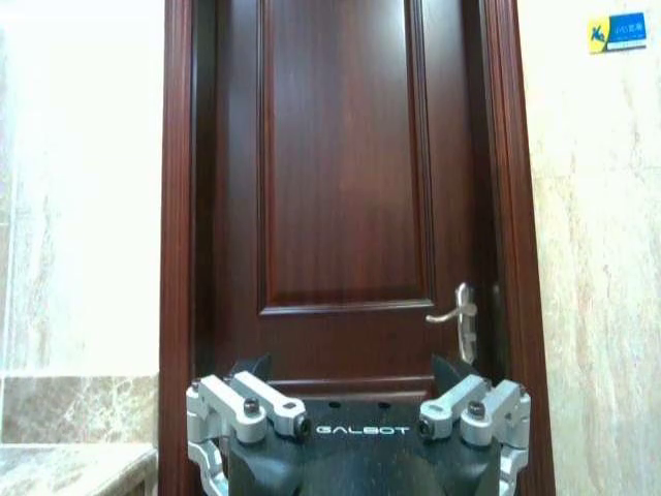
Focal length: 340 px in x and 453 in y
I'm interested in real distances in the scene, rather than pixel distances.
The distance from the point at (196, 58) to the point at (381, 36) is 487 mm.
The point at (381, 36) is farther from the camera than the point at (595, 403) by 218 mm.
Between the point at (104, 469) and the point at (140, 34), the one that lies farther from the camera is the point at (140, 34).
